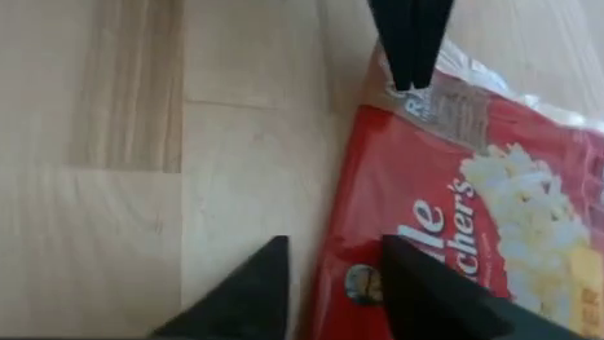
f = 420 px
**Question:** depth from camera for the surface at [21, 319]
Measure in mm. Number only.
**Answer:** 86

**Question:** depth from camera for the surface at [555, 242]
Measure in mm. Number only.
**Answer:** 127

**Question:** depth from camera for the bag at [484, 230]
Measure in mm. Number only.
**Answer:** 118

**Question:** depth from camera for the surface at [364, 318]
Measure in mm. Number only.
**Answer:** 100

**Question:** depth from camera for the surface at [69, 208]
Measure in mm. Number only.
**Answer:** 96

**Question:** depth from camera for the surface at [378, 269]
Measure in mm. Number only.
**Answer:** 105

